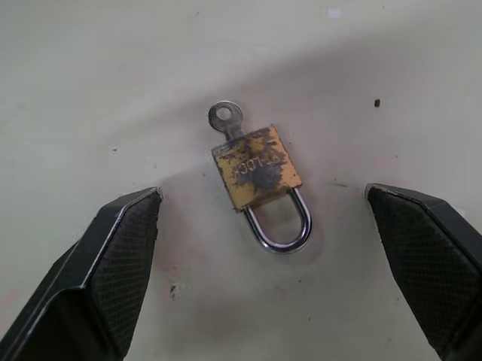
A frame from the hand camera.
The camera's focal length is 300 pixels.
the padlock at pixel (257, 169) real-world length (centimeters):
6.1
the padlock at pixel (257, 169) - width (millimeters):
24
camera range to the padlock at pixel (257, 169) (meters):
0.100
